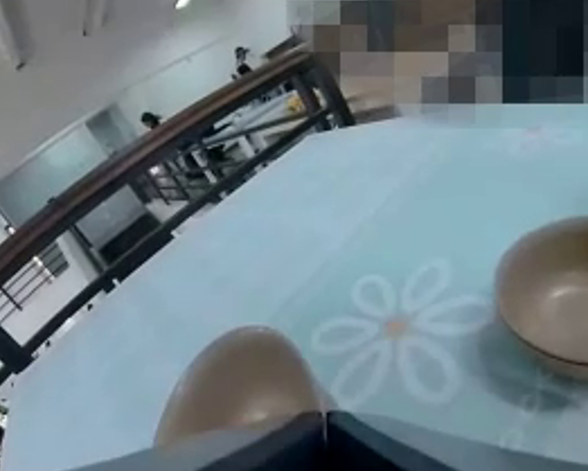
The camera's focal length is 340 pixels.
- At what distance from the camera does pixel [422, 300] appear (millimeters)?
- around 275 millimeters
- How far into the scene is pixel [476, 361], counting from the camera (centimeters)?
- around 20.4 centimeters
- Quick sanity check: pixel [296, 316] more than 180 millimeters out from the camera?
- yes
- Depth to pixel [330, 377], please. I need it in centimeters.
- around 25.9 centimeters
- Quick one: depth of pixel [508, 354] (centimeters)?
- around 19.5 centimeters
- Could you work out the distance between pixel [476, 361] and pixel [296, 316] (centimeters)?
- around 18.6 centimeters
